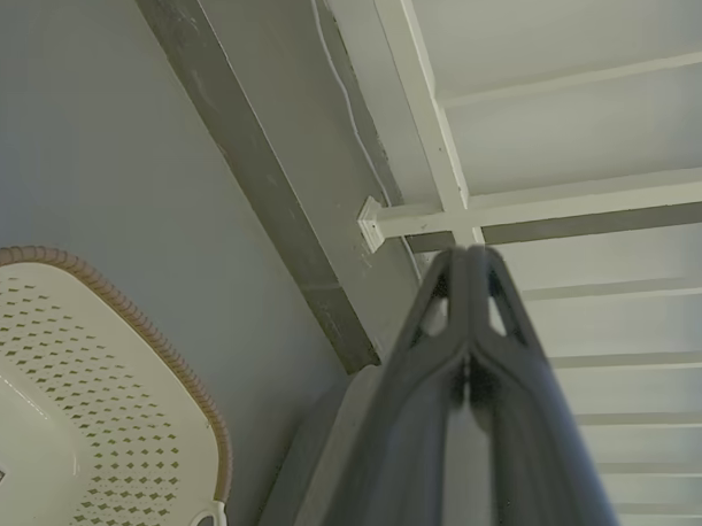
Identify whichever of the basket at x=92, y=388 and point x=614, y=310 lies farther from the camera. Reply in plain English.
Comparing the basket at x=92, y=388 with point x=614, y=310, the object at greater depth is point x=614, y=310.
